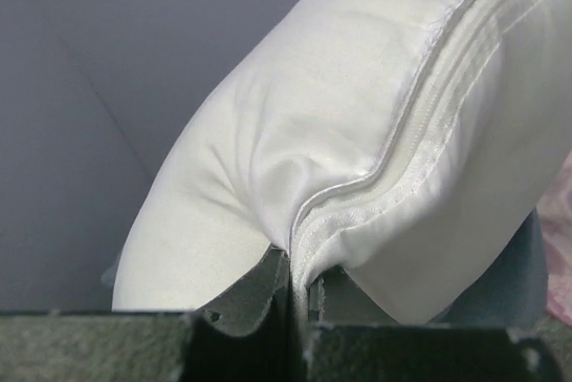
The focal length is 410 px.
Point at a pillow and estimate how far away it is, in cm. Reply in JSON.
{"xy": [306, 139], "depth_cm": 13.6}
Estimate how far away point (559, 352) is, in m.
0.51
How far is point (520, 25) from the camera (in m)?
0.14
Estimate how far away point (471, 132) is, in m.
0.14
